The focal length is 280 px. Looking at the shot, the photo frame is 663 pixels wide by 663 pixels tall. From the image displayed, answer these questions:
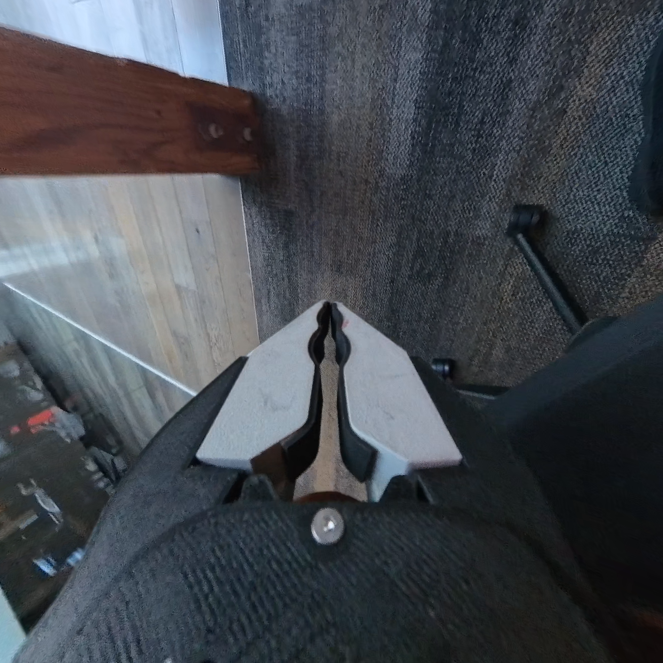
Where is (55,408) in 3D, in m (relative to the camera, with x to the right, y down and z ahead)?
(-4.043, 1.130, 4.074)

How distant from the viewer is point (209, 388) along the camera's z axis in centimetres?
8.3

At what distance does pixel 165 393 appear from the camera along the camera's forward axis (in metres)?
1.973

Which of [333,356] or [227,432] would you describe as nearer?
[227,432]

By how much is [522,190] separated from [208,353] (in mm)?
1393

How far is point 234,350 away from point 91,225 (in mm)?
1059

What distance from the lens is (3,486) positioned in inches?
134.17

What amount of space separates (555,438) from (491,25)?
0.680 m

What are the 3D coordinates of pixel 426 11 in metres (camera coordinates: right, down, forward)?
(0.171, -0.573, 0.499)

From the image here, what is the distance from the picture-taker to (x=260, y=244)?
92.9 cm

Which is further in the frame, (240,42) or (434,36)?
(240,42)

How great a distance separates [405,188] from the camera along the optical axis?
64.1cm

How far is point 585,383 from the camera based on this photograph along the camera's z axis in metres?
0.116

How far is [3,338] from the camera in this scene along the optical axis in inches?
153.99

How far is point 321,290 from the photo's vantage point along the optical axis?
88.7 centimetres

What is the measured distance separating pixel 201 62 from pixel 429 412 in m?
1.083

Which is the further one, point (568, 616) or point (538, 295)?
point (538, 295)
